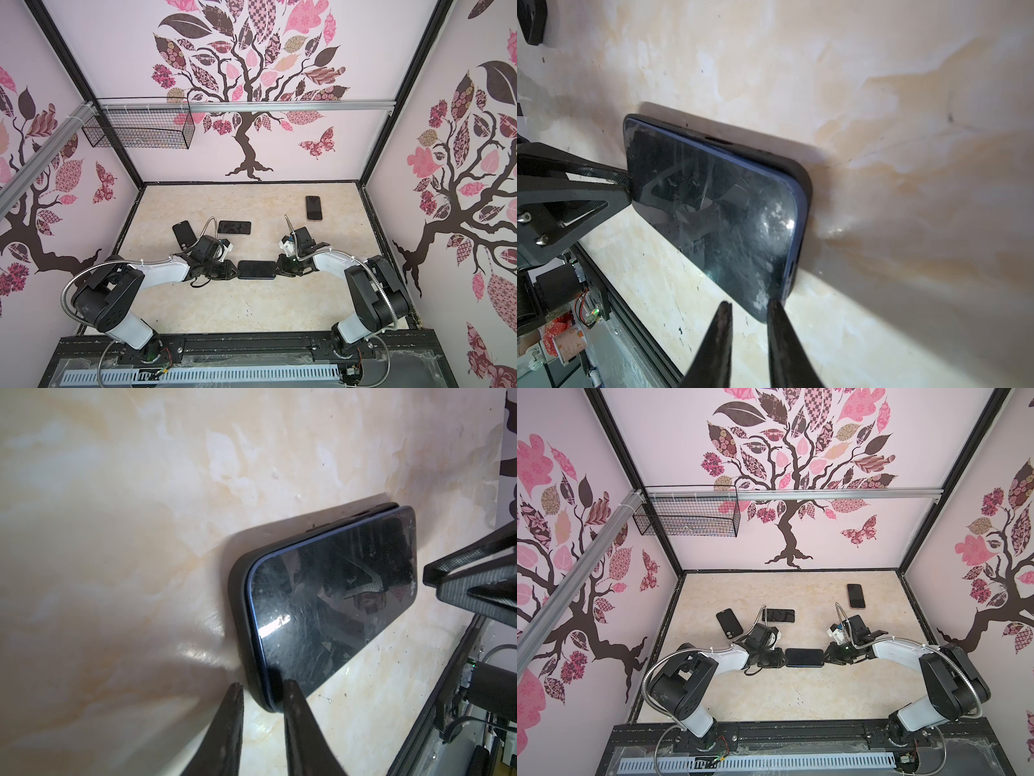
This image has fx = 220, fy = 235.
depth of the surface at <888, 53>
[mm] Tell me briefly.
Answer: The depth at the surface at <888, 53> is 72 mm.
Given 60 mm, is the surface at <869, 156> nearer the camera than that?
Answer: No.
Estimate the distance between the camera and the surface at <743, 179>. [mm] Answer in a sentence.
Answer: Along the camera's viewing axis, the surface at <743, 179> is 94 mm out.
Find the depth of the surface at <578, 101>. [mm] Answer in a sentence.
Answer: In this image, the depth of the surface at <578, 101> is roughly 219 mm.
